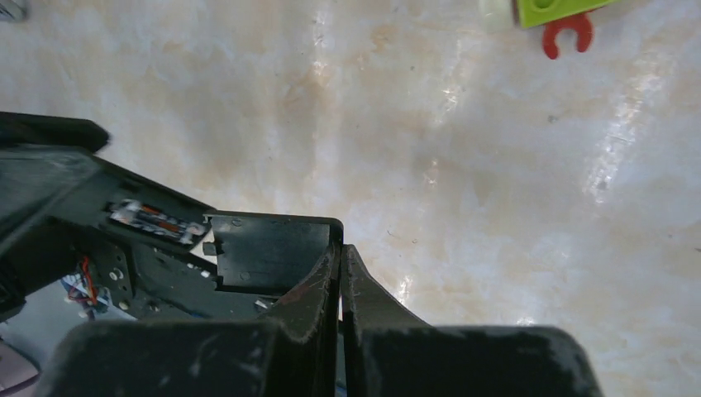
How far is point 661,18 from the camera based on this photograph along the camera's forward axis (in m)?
0.145

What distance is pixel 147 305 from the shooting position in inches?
15.14

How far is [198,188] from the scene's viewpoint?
294mm

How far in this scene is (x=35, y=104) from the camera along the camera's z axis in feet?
1.119

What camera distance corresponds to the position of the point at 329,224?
0.142 m

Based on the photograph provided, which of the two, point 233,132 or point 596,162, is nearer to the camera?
point 596,162

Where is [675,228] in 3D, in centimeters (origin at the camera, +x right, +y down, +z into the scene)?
(15.8, 1.3, 17.1)

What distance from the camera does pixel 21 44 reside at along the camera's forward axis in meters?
0.314

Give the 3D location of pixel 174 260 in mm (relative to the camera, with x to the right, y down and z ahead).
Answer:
(-171, 57, 345)

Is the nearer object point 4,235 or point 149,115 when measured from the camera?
point 4,235

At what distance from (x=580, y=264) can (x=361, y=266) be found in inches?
5.82

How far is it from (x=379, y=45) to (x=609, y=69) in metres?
0.109

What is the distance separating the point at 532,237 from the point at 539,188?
0.098 ft

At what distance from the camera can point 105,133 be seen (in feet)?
0.560

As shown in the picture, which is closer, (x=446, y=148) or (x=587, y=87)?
(x=587, y=87)

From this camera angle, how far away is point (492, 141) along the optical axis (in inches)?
7.47

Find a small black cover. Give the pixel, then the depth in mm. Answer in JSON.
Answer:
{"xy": [268, 253], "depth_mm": 150}

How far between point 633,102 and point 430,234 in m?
0.121
